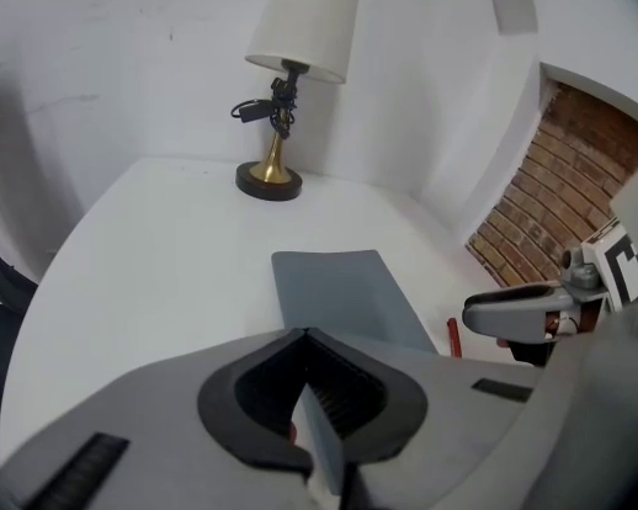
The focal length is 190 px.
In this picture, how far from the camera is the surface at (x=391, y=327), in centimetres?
19.0 cm

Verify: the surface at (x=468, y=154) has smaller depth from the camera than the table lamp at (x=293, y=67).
no

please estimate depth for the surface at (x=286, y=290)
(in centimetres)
18.3 cm

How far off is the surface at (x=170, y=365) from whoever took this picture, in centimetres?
5.4 cm

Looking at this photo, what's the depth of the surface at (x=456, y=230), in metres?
0.634 m

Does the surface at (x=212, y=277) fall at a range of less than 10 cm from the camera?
no

